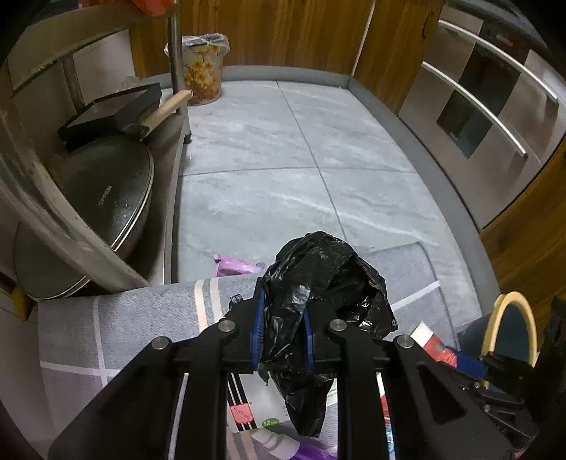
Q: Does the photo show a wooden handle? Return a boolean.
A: true
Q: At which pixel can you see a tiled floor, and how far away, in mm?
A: column 283, row 170, 612 millimetres
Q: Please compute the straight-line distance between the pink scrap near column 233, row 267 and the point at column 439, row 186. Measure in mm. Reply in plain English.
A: The distance separating the pink scrap near column 233, row 267 and the point at column 439, row 186 is roughly 740 millimetres.
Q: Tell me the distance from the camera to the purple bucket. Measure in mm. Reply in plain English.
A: This image doesn't seem to have a purple bucket in it.
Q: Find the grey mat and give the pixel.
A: column 141, row 311
